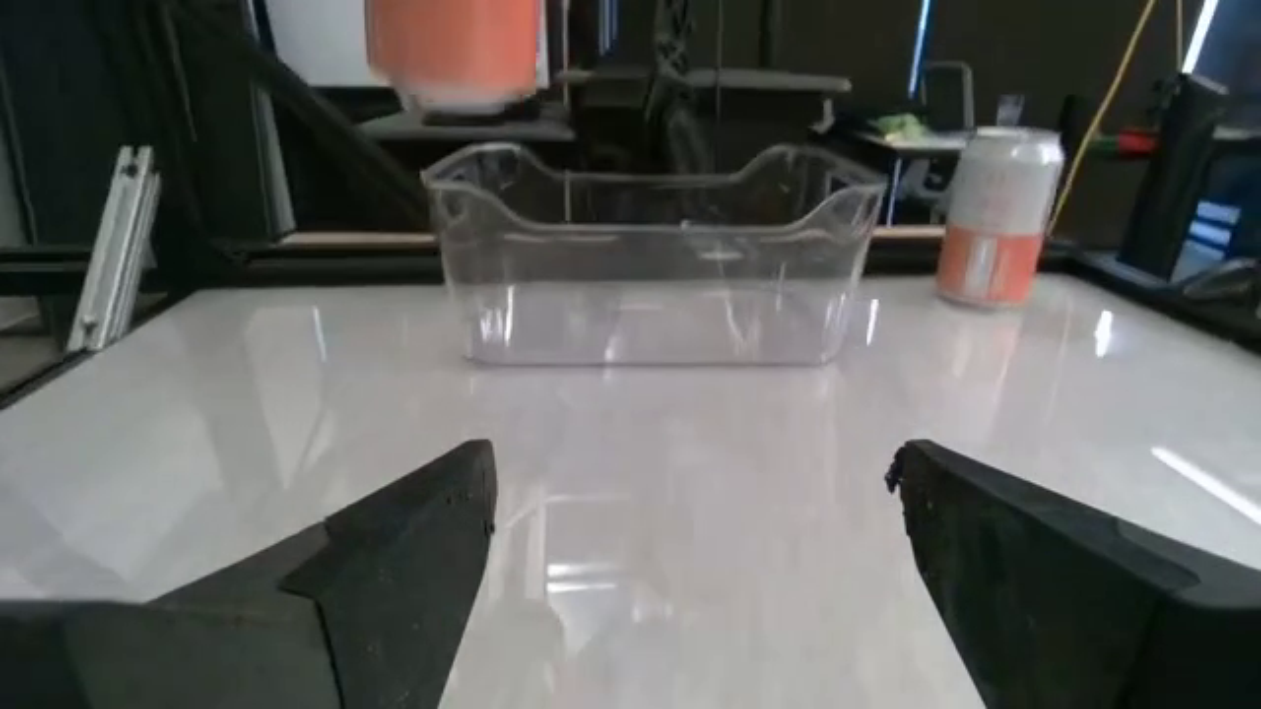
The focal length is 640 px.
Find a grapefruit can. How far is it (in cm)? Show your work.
Location: (1005, 180)
Opposite edges: (974, 303), (1018, 129)
Size in the image = sqrt((1018 - 974)**2 + (303 - 129)**2) = 179 px
Physical size ~ 12.1 cm
Distance = focal length * physical size / size in the image = 640 * 12.1 / 179 = 43.3 cm
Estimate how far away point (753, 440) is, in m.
0.303
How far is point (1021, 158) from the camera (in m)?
0.425
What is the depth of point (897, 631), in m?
0.204
